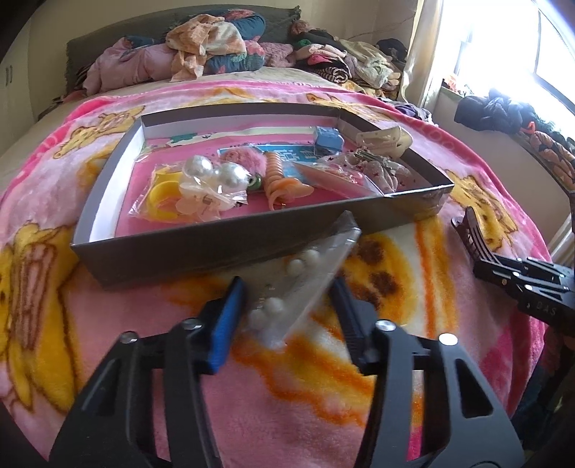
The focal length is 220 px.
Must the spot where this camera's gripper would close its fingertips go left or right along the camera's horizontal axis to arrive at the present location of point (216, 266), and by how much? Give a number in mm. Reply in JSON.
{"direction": "left", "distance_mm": 39}

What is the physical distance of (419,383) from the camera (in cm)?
8.8

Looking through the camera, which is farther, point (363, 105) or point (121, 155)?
point (363, 105)

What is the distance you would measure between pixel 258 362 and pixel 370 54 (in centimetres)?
195.2

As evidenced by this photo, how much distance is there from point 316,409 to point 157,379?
77 millimetres

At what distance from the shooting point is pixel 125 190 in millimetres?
159

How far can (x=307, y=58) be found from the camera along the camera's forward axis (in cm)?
127.6

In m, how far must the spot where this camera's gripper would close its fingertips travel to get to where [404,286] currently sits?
0.082

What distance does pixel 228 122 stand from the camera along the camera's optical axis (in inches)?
10.48

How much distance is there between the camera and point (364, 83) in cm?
136.0

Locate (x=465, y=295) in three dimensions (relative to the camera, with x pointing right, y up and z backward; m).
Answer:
(0.151, -0.056, -0.136)

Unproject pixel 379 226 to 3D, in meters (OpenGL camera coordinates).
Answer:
(0.069, 0.002, -0.156)

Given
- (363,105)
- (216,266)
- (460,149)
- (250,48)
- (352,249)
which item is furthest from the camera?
(250,48)

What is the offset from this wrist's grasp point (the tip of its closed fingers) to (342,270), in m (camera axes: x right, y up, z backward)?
(0.035, 0.009, -0.004)

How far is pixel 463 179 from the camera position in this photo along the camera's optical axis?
30.0cm

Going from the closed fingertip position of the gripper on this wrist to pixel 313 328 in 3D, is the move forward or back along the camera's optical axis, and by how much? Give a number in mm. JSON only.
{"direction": "back", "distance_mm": 22}

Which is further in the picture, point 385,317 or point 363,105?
point 363,105

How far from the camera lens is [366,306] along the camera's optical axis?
0.090m

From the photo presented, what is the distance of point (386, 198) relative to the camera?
130 millimetres

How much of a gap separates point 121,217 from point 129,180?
56mm

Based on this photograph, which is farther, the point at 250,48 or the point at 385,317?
the point at 250,48

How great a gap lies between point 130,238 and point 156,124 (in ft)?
0.740

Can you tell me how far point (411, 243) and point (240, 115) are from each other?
0.847 ft

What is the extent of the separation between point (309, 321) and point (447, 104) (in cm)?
199.7

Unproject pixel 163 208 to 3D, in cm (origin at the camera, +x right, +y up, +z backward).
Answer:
(-8.4, 1.4, -13.4)

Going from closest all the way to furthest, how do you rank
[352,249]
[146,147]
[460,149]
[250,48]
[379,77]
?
[352,249], [146,147], [460,149], [250,48], [379,77]

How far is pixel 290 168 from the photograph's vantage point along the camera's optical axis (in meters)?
0.181
